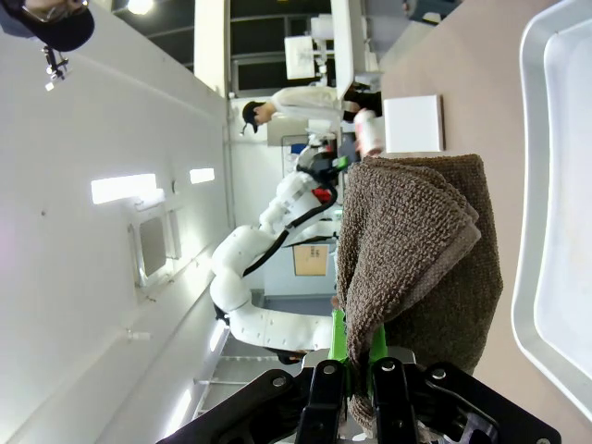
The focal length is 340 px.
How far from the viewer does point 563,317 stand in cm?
25.2

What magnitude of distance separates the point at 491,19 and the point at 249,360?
477.0cm

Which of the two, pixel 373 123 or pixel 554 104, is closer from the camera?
pixel 554 104

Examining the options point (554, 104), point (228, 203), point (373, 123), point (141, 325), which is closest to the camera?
point (554, 104)

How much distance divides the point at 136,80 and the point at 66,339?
2.181 metres

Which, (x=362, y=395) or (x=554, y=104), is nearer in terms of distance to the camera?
(x=362, y=395)

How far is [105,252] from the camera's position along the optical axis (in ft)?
7.173

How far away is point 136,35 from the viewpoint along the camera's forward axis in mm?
2464

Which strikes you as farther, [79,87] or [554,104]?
[79,87]

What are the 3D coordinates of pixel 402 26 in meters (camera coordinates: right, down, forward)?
(0.980, -1.808, 2.476)

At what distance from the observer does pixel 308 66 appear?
4710mm

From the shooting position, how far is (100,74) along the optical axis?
2.037 m

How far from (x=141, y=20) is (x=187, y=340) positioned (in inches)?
190.72

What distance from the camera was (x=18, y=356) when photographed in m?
1.246

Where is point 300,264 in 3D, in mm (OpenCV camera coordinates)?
(88, 314, 3317)

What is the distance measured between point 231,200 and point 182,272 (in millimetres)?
2088

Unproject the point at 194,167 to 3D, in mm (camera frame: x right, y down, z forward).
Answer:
(-1200, -799, 4033)

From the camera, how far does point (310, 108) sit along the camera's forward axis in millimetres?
2493

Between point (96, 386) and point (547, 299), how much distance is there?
245.6cm

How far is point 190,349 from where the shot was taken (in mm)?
3518

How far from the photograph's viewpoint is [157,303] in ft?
9.560

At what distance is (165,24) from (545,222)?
19.026 ft

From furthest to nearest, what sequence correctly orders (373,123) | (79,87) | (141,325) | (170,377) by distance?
(170,377)
(141,325)
(79,87)
(373,123)
